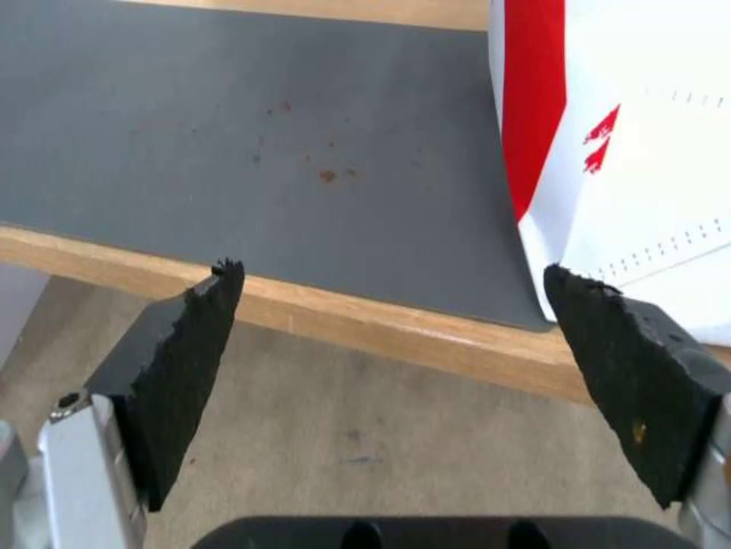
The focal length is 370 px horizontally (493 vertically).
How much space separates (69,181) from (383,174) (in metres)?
0.273

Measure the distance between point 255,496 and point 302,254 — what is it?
0.769 m

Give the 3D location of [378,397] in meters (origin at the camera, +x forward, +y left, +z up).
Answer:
(1.024, -0.033, -0.262)

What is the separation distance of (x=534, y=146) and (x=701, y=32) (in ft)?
0.242

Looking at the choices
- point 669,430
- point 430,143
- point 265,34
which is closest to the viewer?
point 669,430

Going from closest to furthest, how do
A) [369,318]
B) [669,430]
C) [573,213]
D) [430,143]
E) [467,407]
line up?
[669,430]
[573,213]
[369,318]
[430,143]
[467,407]

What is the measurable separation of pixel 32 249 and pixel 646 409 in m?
0.382

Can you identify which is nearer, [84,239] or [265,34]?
[84,239]

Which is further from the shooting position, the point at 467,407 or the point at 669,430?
the point at 467,407

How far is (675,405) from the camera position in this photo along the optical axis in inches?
3.22

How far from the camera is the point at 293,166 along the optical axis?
332mm

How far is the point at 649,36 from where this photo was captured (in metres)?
0.158

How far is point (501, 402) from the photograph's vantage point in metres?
1.030

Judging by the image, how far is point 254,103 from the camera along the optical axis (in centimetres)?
39.7

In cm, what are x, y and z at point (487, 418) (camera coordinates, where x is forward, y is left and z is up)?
(100.1, -32.7, -30.0)

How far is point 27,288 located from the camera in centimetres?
125.7

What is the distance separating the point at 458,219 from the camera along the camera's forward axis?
0.960 feet

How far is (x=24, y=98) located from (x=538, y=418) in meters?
1.124

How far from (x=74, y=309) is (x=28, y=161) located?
3.850 ft

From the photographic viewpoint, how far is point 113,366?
0.269 ft

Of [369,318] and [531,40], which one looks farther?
[369,318]

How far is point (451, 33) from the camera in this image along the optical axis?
512 millimetres

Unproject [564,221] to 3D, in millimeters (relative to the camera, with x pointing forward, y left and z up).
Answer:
(205, -110, 21)
